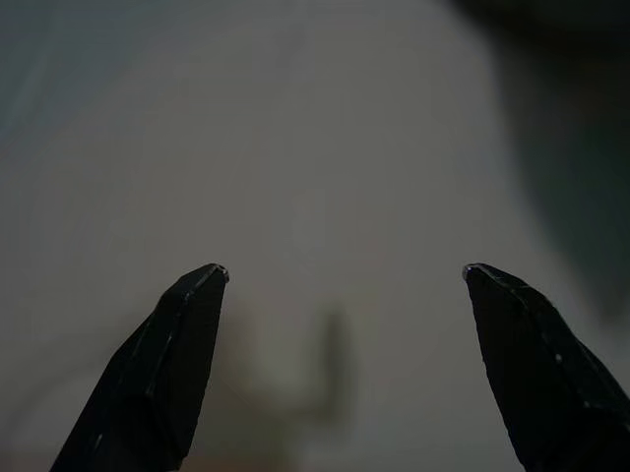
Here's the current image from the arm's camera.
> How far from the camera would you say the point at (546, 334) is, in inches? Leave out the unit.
2.9
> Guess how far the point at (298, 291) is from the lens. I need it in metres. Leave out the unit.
0.209
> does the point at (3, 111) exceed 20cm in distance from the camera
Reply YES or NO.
YES
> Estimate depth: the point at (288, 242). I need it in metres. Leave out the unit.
0.225
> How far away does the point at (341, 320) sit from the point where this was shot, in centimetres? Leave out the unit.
20.1
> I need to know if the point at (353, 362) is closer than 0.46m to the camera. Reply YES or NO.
YES
